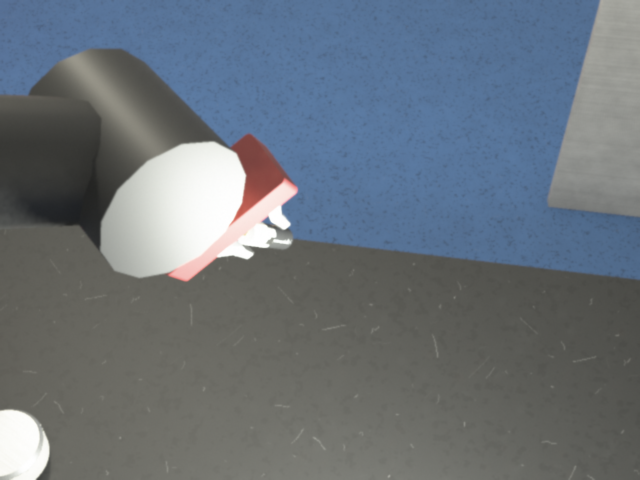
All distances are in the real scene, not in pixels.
Measured point to point, point 105,216 and point 72,237 are 79 centimetres apart.
Between point 1,332 and point 302,179, the one that comes first in depth is point 1,332.
The estimated distance from the battery at 267,236 to point 302,179 is 160 centimetres.
